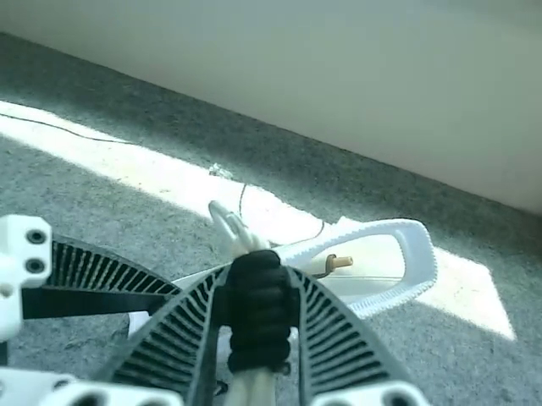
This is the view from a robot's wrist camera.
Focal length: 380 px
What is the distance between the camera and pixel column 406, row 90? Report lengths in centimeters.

Around 45.3 cm

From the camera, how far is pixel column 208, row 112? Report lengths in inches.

Around 20.5 in

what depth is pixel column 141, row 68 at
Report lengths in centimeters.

Around 53.0 cm

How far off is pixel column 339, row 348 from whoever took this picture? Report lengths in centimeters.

Around 8.5 cm

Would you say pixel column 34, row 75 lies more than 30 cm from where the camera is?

Yes

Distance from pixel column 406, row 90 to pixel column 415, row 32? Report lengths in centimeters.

Around 6.5 cm

